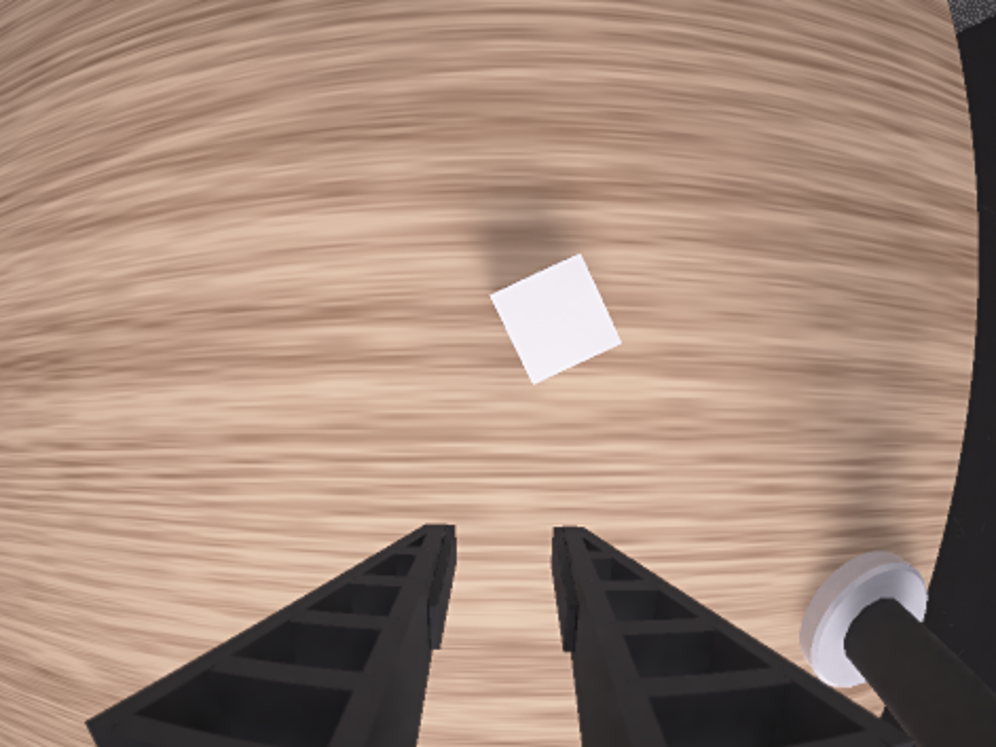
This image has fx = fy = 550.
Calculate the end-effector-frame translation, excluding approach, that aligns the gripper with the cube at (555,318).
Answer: right: 1.9 cm, up: 4.5 cm
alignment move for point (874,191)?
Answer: right: 19.5 cm, up: 12.4 cm
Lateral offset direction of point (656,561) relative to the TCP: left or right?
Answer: right
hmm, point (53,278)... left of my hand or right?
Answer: left
